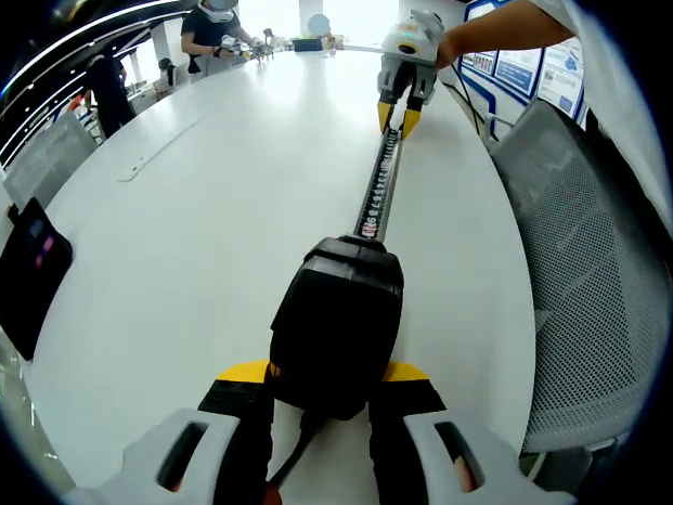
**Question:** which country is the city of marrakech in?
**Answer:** marrakech is in morocco.

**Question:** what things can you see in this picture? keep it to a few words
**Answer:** tape measure, grippers, white table, mesh chair, people, wall posters

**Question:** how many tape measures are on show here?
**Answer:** there's just one tape measure.

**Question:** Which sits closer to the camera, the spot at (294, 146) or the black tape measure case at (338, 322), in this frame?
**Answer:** The black tape measure case at (338, 322).

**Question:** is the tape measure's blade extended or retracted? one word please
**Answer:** extended

